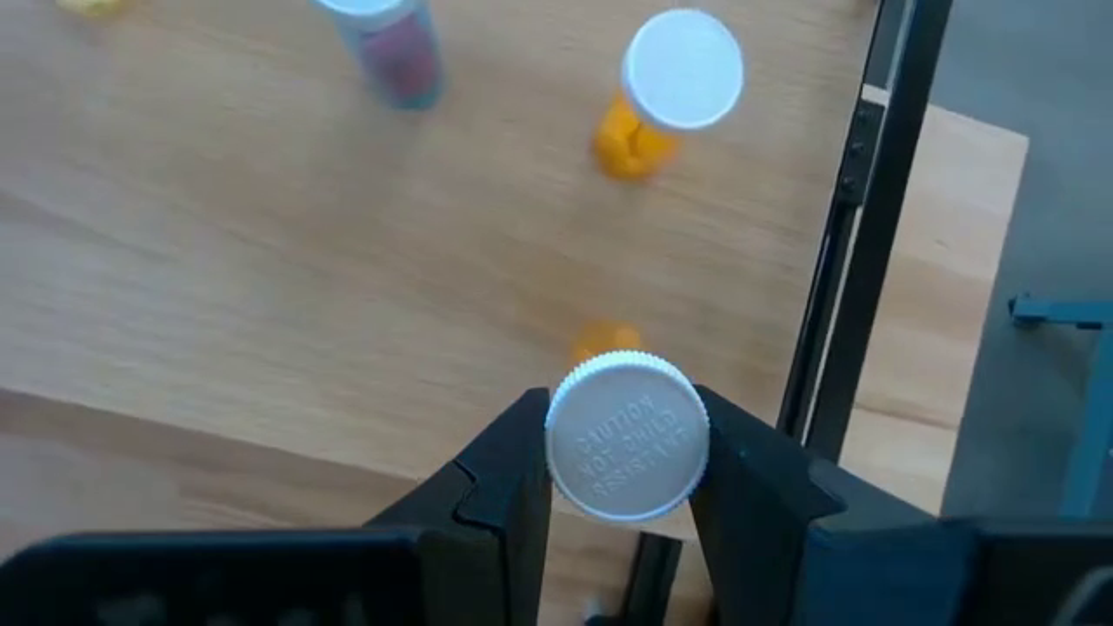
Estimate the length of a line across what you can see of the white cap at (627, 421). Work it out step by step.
Actual size ≈ 2.8 cm
Edge pixels: (627, 352), (627, 522)
Size in the image = 522 - 352 = 170 px
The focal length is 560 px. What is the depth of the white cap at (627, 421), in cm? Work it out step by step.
Depth = focal length × actual size / size in the image = 560 × 2.8 / 170 = 9.2 cm
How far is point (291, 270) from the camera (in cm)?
17.2
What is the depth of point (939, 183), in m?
0.353
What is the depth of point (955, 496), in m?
1.242
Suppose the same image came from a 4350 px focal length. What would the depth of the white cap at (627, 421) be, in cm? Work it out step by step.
Depth = focal length × actual size / size in the image = 4350 × 2.8 / 170 = 71.6 cm
